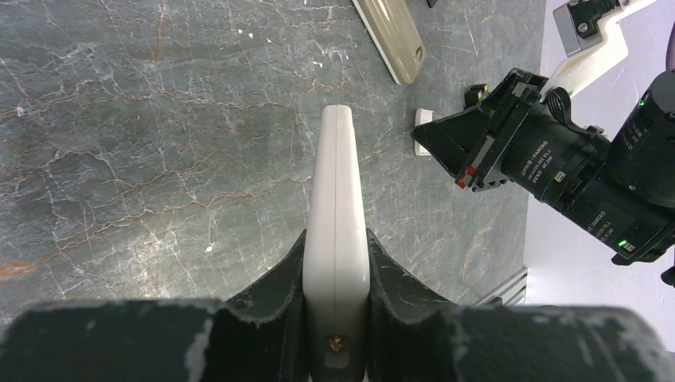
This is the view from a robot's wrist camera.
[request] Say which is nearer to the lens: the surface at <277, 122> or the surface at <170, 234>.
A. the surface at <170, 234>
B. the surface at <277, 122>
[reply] A
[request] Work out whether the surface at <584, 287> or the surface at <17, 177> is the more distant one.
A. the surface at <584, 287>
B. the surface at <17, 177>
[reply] A
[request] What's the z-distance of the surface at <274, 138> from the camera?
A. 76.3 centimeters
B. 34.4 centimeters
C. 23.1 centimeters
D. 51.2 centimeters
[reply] C
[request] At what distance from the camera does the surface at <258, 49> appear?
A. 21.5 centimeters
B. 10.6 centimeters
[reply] A
